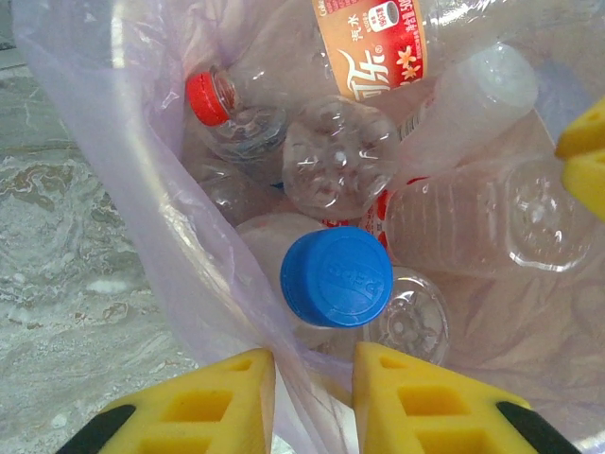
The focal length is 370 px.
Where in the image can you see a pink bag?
(143, 181)

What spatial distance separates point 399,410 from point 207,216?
6.2cm

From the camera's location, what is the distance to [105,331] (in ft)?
1.10

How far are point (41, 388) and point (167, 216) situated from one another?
1.039 feet

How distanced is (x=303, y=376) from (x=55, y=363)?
0.32 metres

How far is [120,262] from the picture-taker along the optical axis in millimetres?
357

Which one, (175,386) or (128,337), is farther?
(128,337)

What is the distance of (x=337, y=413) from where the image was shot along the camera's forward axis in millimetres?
93

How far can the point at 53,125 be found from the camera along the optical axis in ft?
1.24

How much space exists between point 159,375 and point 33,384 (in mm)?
98

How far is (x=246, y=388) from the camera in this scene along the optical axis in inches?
2.71

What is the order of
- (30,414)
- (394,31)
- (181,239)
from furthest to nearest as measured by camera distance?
(30,414) → (394,31) → (181,239)

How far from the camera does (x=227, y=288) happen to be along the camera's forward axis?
0.09m

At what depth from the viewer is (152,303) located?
355 mm

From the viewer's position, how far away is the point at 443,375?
0.07 meters

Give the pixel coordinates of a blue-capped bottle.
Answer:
(337, 276)

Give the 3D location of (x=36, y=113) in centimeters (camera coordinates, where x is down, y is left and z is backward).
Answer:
(-11.6, 27.7, -37.5)

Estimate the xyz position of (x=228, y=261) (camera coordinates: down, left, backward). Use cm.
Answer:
(0.9, 2.0, -9.4)

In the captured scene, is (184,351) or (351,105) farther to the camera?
(184,351)
